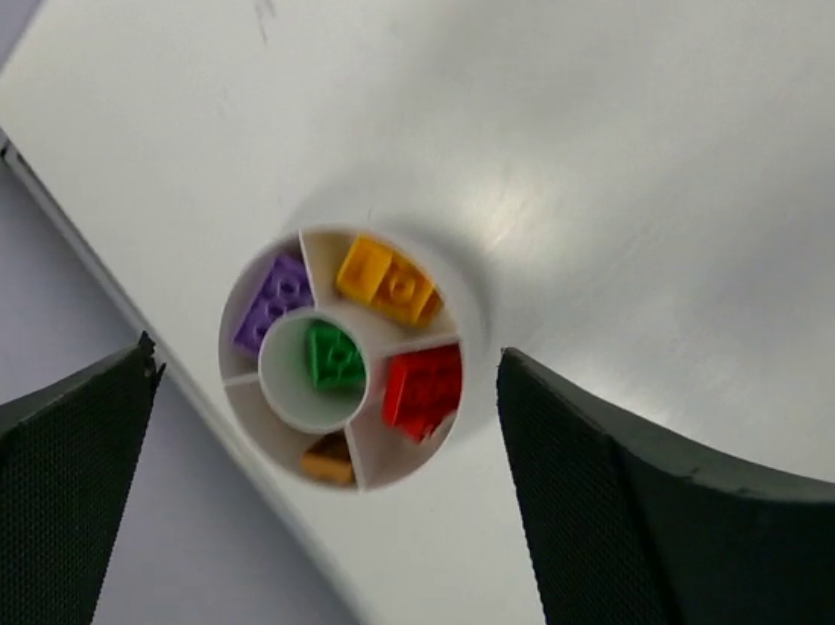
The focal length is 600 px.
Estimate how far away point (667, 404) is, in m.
0.352
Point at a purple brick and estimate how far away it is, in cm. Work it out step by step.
Pixel: (283, 290)
Opposite edges: (253, 355), (303, 263)
Span in the image = sqrt((303 - 253)^2 + (355 - 263)^2) = 105 px
Physical span ≈ 6.6 cm
Depth = focal length * physical span / span in the image = 600 * 6.6 / 105 = 37.7 cm
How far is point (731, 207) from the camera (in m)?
0.332
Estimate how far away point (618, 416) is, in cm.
9.9
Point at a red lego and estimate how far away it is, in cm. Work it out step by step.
Pixel: (421, 396)
Opposite edges: (422, 351), (422, 439)
Span in the image = 439 - 351 = 88 px
Physical span ≈ 5.0 cm
Depth = focal length * physical span / span in the image = 600 * 5.0 / 88 = 34.1 cm
